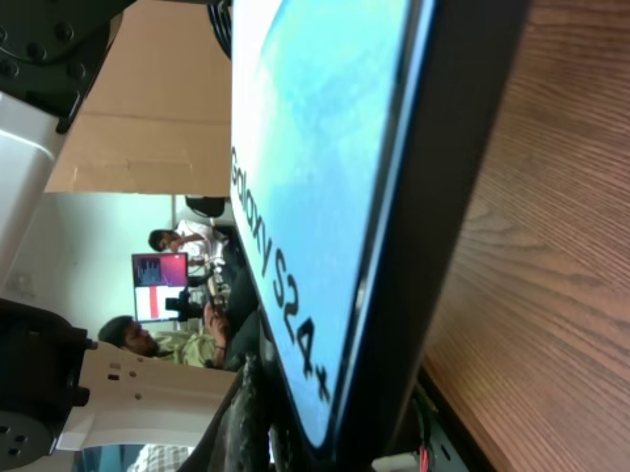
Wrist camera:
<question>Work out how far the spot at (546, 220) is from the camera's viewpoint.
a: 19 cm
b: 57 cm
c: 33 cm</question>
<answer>c: 33 cm</answer>
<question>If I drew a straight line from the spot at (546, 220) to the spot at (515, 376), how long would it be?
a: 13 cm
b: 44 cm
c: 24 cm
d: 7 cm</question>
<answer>a: 13 cm</answer>
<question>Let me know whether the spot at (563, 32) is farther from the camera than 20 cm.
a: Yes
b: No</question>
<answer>a: Yes</answer>
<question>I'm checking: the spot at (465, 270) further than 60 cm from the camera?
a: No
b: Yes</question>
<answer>a: No</answer>
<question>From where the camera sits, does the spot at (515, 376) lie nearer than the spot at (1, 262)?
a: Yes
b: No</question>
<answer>b: No</answer>
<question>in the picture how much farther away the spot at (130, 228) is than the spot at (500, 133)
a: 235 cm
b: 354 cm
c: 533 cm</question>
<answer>b: 354 cm</answer>
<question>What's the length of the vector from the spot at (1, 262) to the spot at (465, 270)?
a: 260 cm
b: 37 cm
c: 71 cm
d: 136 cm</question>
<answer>b: 37 cm</answer>
